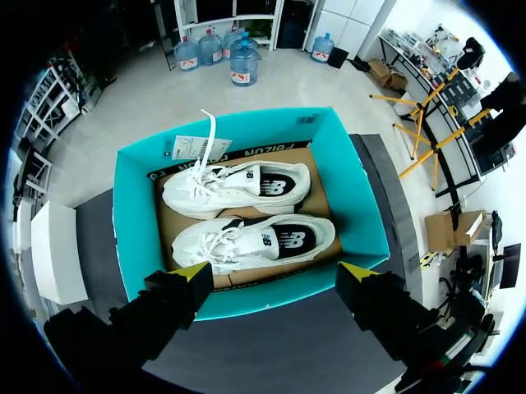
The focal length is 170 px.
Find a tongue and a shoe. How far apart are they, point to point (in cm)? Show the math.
Tongue: at (247, 180), depth ~ 27.0 cm
Shoe: at (236, 244), depth ~ 25.6 cm
Offset across the image ~ 10.1 cm
Depth offset = 27.0 - 25.6 = 1.4 cm
Distance = sqrt(offset across the image**2 + depth offset**2) = sqrt(10.1**2 + 1.4**2) = 10.2 cm
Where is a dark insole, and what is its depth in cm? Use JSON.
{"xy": [297, 238], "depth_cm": 30.8}
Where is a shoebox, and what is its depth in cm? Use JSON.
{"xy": [309, 135], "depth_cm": 35.7}
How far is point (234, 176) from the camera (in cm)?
27.4
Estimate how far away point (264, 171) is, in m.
0.331
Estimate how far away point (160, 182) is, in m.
0.343
